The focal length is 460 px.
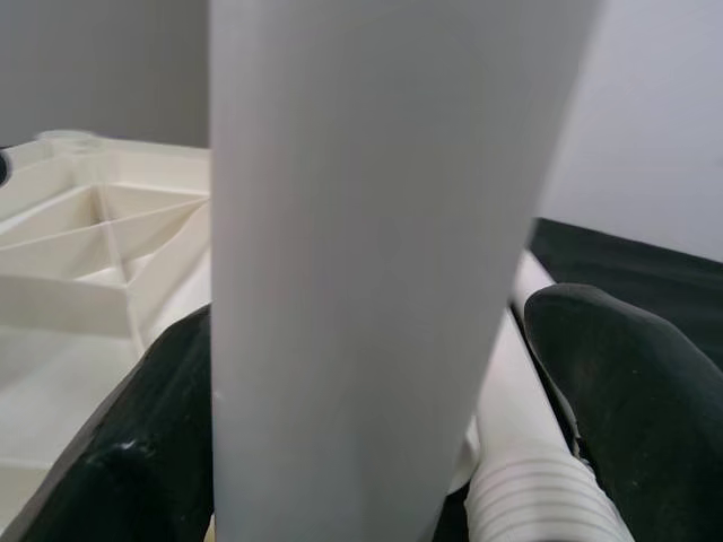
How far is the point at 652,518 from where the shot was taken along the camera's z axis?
0.06 meters

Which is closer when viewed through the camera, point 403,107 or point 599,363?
point 403,107

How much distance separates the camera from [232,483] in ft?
0.21

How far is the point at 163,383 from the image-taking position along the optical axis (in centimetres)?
6.2

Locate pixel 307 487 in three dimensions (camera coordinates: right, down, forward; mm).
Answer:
(-8, 30, 62)

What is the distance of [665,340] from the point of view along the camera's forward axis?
0.07m

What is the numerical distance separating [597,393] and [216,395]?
2.28 inches

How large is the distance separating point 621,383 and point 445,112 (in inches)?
1.97

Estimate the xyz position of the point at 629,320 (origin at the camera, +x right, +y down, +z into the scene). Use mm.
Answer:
(42, 8, 72)

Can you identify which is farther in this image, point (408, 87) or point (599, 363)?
point (599, 363)

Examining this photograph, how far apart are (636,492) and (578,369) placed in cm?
2.0

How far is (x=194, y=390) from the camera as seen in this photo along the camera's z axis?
2.46 inches

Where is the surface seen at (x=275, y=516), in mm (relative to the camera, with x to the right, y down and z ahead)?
(-13, 36, 65)

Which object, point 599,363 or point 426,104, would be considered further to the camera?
point 599,363

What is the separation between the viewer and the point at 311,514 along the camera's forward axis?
0.210 ft

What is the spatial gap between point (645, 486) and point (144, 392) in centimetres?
6.8

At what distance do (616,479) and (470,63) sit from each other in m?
0.06

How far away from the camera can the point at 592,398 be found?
2.86 inches

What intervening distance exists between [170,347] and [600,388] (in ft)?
0.22

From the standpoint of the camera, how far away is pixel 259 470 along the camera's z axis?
2.47 inches

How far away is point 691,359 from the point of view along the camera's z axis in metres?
0.06
